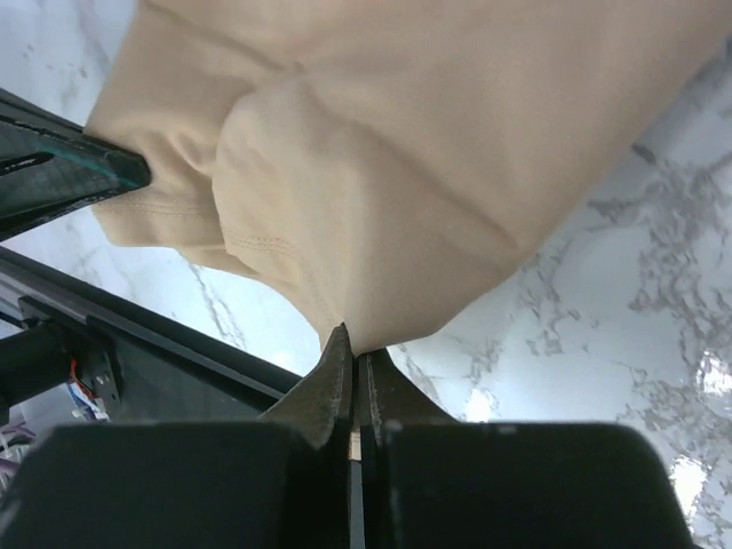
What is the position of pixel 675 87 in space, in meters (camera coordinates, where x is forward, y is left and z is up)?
(0.112, -0.079, 0.048)

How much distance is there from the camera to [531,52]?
0.399 feet

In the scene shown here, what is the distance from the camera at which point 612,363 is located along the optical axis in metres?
0.148

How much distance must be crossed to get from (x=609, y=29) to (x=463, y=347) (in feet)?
0.382

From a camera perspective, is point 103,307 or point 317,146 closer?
point 317,146

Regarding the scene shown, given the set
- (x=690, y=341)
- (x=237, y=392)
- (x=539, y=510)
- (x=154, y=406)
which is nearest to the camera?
(x=539, y=510)

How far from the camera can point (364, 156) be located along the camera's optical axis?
0.139 m

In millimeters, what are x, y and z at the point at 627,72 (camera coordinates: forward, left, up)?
(111, -66, 51)

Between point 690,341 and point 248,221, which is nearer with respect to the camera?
point 690,341

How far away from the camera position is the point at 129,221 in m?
0.200

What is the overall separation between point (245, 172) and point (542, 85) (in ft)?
0.361

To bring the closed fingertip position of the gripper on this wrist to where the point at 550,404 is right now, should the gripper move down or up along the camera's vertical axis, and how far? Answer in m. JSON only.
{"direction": "down", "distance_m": 0.027}

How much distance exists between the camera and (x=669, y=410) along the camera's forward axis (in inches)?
5.61

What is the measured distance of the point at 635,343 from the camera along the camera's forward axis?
14.2 cm

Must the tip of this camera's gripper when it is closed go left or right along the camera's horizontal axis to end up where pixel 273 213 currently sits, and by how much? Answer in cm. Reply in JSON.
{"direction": "left", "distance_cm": 3.3}

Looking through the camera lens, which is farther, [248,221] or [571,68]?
[248,221]

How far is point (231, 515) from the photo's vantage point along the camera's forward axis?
30 millimetres

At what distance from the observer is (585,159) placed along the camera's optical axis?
12.1 cm

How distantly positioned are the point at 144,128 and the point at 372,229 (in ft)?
0.365

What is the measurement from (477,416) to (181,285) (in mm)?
207

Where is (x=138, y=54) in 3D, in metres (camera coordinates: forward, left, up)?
(0.176, 0.089, 0.088)

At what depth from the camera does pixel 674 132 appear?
11.9cm

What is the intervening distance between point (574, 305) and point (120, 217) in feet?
0.624

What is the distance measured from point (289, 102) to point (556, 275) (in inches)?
4.38

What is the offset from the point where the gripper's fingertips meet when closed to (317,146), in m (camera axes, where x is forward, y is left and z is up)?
(0.001, 0.014, 0.064)

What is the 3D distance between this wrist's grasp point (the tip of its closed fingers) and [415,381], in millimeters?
65

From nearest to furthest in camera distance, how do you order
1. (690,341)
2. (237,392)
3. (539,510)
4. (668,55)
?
(539,510)
(668,55)
(690,341)
(237,392)
